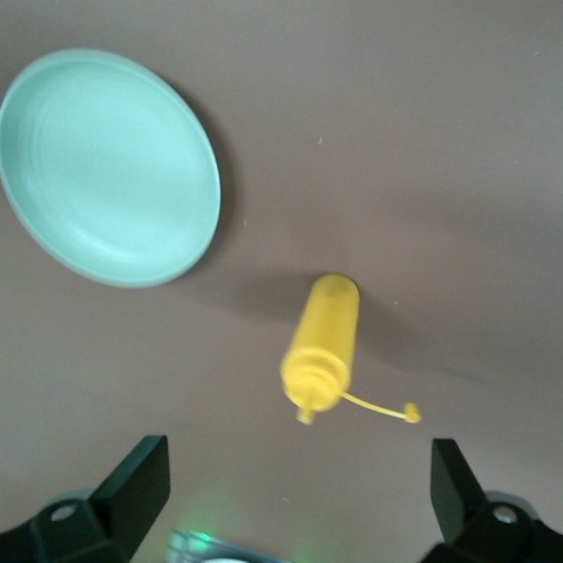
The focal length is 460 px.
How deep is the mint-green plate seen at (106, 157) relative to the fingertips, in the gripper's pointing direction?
I'd say 26.0 centimeters.

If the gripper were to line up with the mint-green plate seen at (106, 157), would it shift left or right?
Confirmed: left.

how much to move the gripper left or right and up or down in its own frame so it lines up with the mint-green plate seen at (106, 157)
Move the gripper 19.1 centimeters to the left and 14.3 centimeters up.

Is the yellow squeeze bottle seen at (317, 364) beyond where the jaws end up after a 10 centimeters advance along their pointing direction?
Yes.

